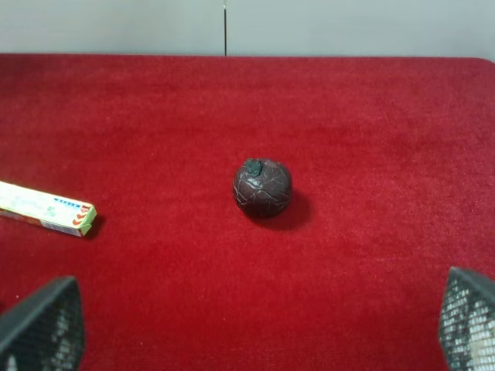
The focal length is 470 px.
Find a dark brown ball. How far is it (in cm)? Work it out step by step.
Location: (262, 187)
Endpoints: (262, 159), (262, 218)
Apparent span = 218 − 159 = 59 px
Physical span ≈ 5.6 cm
Depth = focal length × physical span / apparent span = 470 × 5.6 / 59 = 44.6 cm
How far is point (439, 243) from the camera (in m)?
0.46
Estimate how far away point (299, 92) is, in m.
0.61
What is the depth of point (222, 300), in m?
0.41
